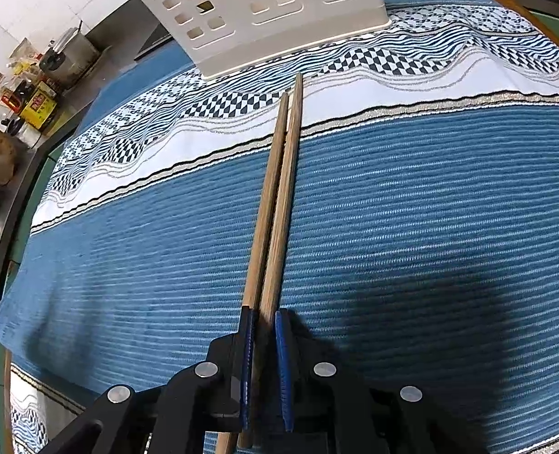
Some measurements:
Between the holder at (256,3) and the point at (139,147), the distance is 17 cm.
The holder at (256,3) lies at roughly 17 cm from the camera.
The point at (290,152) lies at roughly 16 cm from the camera.
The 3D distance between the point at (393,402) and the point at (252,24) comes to 26 cm.
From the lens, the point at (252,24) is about 19 cm away.
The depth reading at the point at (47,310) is 20 cm.
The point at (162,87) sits 29 cm from the camera.
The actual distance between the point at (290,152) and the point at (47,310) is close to 27 cm.
